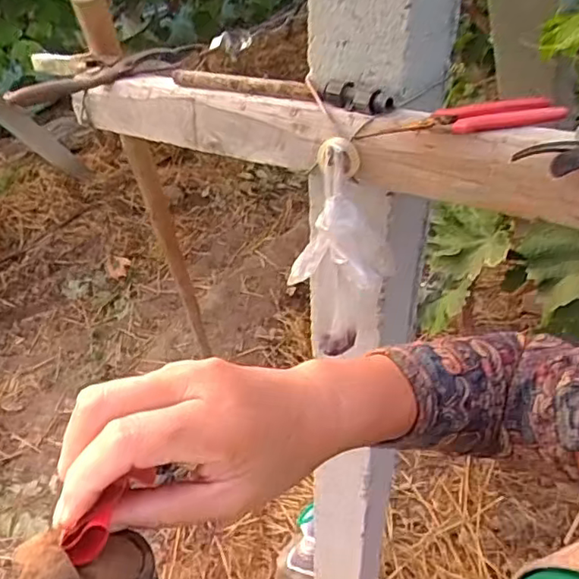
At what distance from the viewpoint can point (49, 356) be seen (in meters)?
2.382

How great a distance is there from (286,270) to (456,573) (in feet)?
5.131

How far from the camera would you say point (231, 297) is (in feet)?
8.662

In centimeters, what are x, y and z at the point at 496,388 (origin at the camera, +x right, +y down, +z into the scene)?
(14.0, 6.7, 40.9)

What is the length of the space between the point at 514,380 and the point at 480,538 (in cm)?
138.7

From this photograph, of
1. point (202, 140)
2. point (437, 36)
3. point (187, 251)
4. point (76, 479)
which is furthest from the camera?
point (187, 251)

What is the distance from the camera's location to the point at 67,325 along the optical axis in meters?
2.526

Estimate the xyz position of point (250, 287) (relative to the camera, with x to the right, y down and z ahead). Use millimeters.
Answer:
(-177, -7, 2710)

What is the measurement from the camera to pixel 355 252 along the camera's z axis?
573mm

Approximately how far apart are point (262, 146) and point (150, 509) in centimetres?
42.4

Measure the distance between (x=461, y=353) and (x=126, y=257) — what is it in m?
2.633

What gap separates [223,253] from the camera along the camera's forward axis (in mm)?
2964

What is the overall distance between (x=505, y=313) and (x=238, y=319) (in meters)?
1.068

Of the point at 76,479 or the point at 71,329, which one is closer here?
the point at 76,479

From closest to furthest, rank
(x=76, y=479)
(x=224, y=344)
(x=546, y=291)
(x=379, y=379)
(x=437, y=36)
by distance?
1. (x=76, y=479)
2. (x=379, y=379)
3. (x=437, y=36)
4. (x=546, y=291)
5. (x=224, y=344)

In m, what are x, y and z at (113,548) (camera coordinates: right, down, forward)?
(-0.073, 0.107, 0.249)

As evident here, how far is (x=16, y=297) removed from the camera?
271.5cm

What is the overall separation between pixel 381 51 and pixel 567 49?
0.833 feet

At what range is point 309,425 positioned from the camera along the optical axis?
11.59 inches

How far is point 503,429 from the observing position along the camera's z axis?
0.419 m

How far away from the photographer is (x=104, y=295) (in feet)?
8.827

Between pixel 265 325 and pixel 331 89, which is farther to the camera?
pixel 265 325

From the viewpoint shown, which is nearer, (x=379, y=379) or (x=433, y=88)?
(x=379, y=379)
